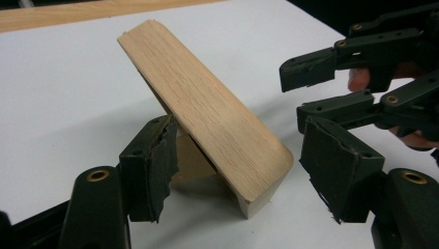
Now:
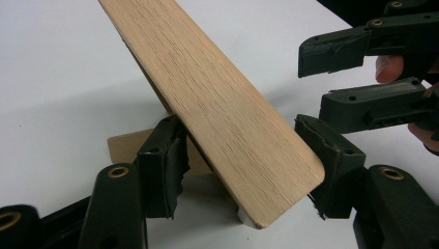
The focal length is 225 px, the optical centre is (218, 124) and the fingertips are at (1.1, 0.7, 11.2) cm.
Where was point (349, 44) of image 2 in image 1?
[319, 63]
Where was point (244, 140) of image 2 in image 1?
[234, 142]
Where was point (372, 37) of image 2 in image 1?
[338, 56]
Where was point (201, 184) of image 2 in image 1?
[207, 186]
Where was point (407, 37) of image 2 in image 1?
[368, 54]
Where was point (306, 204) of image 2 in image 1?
[306, 200]
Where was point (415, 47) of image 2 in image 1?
[376, 60]
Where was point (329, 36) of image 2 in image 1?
[303, 58]
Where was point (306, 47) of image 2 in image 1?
[285, 68]
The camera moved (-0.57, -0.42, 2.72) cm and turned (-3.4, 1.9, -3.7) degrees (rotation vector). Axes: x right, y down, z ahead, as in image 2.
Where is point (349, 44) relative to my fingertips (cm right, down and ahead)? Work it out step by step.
Same point in image 1: (319, 63)
Lens distortion: small
With the camera's turn undone = (319, 63) rotated by (3.4, -1.9, 3.7) degrees = (316, 56)
Parallax in x = 316 − 349 = -33 px
Pixels from centre = 316 − 218 = 98 px
Depth = (focal length × move right − pixels from centre × move ahead) / parallax = (225 × (-0.57) − 98 × 2.72) / (-33) = (-128.25 − 266.56) / (-33) = -394.81 / (-33) = 12.0 cm
Right of the camera = (x − centre x) × depth / focal length = (349 − 218) × 12.0 / 225 = 7.0 cm
Down from the camera = (y − centre y) × depth / focal length = (44 − 124) × 12.0 / 225 = -4.3 cm
Offset = (right, down, depth) − fingertips = (7.0, -4.3, 12.0) − (1.1, 0.7, 11.2) = (5.9, -5.0, 0.8) cm
Between the fingers? no
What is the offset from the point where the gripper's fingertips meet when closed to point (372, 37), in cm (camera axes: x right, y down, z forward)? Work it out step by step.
Same point in image 1: (338, 56)
Lens distortion: small
With the camera's turn undone = (338, 56) rotated by (3.4, -1.9, 3.7) degrees = (335, 50)
Parallax in x = 335 − 372 = -37 px
Pixels from centre = 335 − 218 = 117 px
Depth = (focal length × move right − pixels from centre × move ahead) / parallax = (225 × (-0.57) − 117 × 2.72) / (-37) = (-128.25 − 318.24) / (-37) = -446.49 / (-37) = 12.1 cm
Right of the camera = (x − centre x) × depth / focal length = (372 − 218) × 12.1 / 225 = 8.3 cm
Down from the camera = (y − centre y) × depth / focal length = (37 − 124) × 12.1 / 225 = -4.7 cm
Offset = (right, down, depth) − fingertips = (8.3, -4.7, 12.1) − (1.1, 0.7, 11.2) = (7.2, -5.4, 0.9) cm
Between the fingers? no
